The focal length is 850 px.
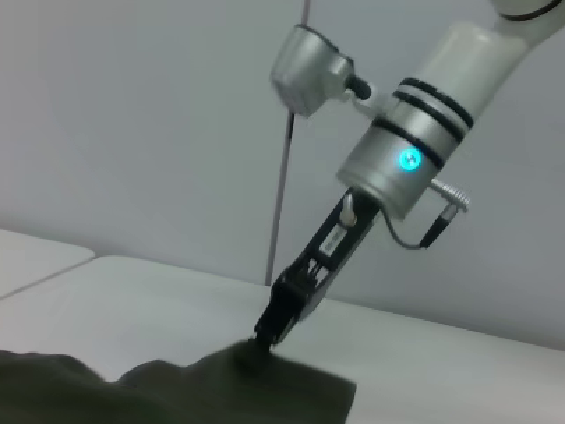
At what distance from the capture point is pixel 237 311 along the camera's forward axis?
77.2 cm

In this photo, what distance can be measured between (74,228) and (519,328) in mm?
459

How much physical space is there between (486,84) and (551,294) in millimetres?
304

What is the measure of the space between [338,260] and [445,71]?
0.478 feet

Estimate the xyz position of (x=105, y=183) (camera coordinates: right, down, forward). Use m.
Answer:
(-0.187, -0.030, 0.885)

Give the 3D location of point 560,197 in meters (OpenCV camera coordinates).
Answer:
(0.246, -0.014, 0.784)

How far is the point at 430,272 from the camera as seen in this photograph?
32.45 inches

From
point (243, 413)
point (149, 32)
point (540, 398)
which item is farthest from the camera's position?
point (149, 32)

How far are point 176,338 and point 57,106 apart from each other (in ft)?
1.07

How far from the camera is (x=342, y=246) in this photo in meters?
0.59

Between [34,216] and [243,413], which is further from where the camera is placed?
[34,216]

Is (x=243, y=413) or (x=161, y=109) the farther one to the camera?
(x=161, y=109)

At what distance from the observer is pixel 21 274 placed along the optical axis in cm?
77.9

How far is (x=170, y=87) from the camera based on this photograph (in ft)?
2.78

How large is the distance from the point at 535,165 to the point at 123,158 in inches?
15.77

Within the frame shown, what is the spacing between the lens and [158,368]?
602mm

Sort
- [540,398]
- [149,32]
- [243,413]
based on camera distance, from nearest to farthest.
[243,413] < [540,398] < [149,32]

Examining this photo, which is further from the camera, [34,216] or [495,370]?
[34,216]

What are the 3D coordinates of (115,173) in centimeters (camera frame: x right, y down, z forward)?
(-17.5, -4.0, 88.1)

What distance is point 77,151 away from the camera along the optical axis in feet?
2.91

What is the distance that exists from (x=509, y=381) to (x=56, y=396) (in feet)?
1.22

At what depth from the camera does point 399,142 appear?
56.0 cm

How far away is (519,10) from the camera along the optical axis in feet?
1.83
